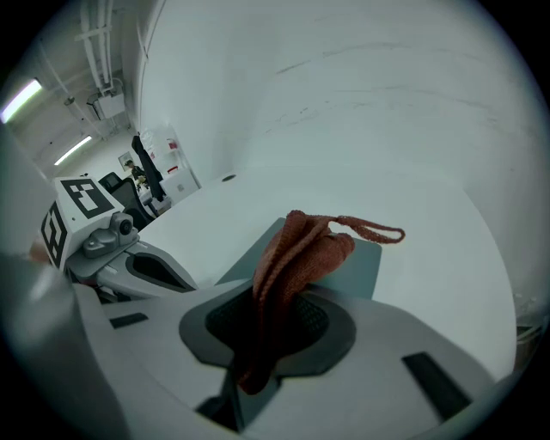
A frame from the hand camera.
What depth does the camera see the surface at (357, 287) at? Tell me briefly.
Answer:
The depth is 10.3 cm.
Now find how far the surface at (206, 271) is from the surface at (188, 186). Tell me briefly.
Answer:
They're about 124.0 cm apart.
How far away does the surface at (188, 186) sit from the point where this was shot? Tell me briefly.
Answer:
111.5 cm, roughly.
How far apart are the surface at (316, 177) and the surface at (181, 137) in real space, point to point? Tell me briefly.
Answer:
It's about 116.9 cm.
